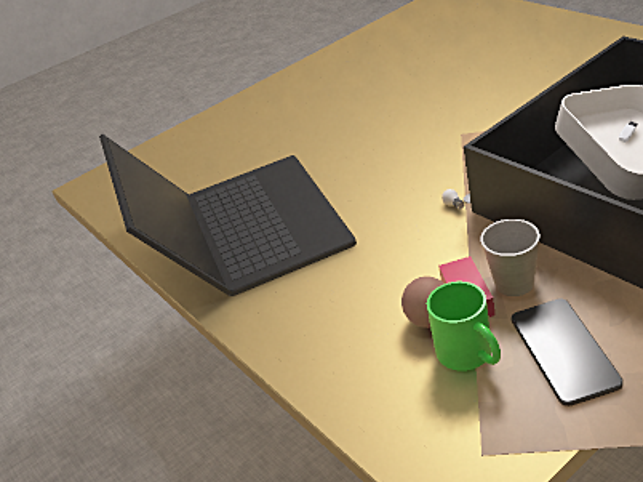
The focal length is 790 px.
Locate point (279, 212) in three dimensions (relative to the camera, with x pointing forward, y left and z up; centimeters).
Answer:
(130.6, 7.0, 4.8)

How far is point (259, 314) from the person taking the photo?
3.723 feet

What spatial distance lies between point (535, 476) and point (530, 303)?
0.263 meters

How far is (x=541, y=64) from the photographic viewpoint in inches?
60.32

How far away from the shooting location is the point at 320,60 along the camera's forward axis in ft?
5.806

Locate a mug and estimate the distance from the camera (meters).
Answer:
(464, 335), 0.930 meters

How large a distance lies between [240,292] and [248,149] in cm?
42.2

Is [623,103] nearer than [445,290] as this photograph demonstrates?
No

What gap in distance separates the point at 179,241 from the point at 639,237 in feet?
2.088

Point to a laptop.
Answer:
(229,220)

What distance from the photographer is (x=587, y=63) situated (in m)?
1.252

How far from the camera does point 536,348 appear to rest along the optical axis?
956 millimetres

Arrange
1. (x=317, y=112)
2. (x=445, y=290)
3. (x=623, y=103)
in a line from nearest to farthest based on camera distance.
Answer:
(x=445, y=290), (x=623, y=103), (x=317, y=112)

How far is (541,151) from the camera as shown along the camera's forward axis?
1256mm

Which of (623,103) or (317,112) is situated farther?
(317,112)

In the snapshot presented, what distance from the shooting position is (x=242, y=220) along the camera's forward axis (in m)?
1.311

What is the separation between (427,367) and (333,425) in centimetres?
13.8

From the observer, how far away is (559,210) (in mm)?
1049

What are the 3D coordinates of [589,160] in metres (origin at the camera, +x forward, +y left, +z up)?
(1.105, -0.382, 0.114)
